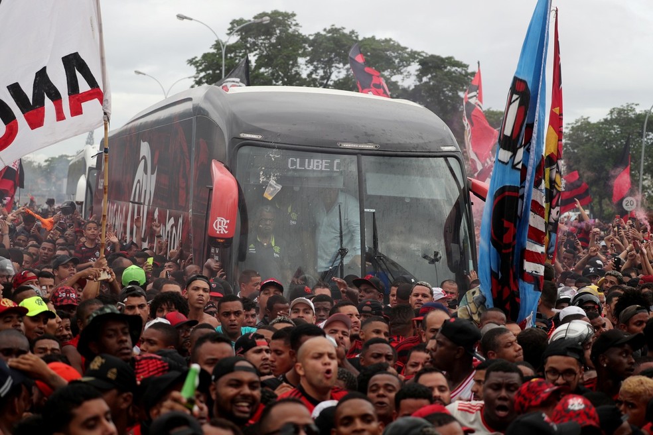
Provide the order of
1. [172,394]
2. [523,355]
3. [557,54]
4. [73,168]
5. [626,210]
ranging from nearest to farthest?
[172,394], [523,355], [557,54], [626,210], [73,168]

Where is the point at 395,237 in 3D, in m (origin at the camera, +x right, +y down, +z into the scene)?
(0.81, 0.24, 10.92)

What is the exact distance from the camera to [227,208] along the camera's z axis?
975cm

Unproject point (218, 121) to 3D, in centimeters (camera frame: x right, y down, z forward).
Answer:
(-135, -120, 1158)

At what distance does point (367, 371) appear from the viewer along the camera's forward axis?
546 centimetres

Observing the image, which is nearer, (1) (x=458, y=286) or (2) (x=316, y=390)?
(2) (x=316, y=390)

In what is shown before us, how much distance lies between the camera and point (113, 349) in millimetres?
5445

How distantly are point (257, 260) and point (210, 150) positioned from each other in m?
1.78

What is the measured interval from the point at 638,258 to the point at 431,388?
318 inches

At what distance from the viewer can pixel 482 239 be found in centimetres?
852

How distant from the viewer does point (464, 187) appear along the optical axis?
11.3 m

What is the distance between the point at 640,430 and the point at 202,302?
14.4 ft

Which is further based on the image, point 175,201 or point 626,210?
point 626,210

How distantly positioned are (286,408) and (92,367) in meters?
1.10

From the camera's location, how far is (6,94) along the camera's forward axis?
7840 mm

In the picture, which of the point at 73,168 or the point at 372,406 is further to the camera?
the point at 73,168

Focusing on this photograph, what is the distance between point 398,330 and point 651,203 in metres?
38.6

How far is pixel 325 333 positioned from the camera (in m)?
6.17

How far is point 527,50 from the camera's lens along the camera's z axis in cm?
874

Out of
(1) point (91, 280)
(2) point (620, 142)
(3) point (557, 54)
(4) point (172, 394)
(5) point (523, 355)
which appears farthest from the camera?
(2) point (620, 142)

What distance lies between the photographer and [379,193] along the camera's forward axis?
11.0 m

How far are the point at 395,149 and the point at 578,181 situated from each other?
12.7 m

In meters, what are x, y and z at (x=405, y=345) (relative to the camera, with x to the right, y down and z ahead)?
(0.63, 1.02, 7.35)
